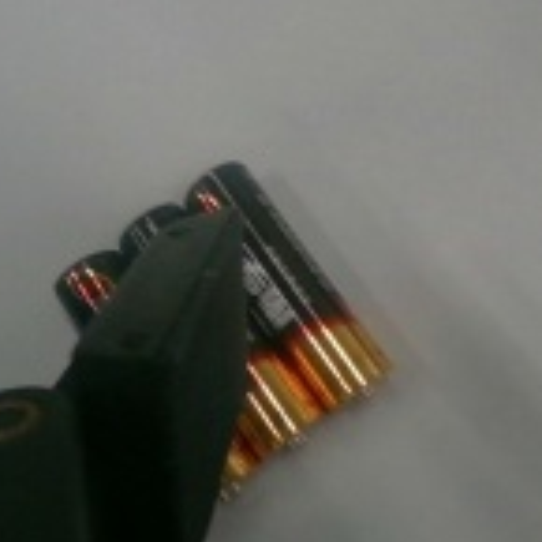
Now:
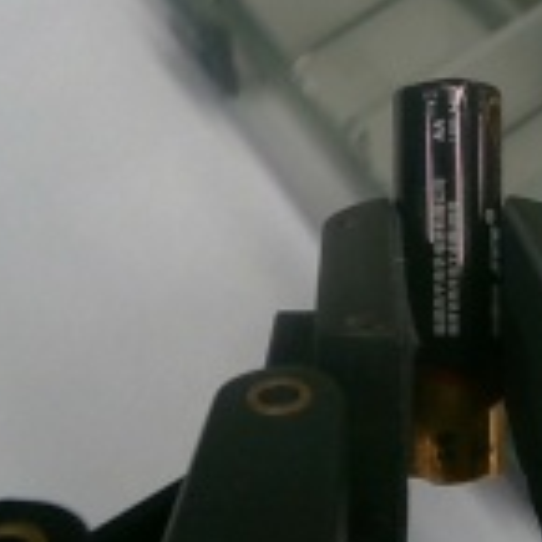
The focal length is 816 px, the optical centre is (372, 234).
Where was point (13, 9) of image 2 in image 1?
out of view
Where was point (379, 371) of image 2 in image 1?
on the gripper
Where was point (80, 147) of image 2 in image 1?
out of view
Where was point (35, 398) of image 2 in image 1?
out of view
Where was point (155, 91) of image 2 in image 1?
out of view
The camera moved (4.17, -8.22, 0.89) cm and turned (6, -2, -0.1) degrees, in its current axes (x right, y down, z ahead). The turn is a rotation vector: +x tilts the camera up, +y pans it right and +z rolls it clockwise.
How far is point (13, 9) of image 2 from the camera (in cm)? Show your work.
Same point in image 1: out of view, so can't triangulate
Depth ~ 22.1 cm
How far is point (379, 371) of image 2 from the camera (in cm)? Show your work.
Same point in image 1: it moves with the camera, so can't triangulate
Depth ~ 7.6 cm
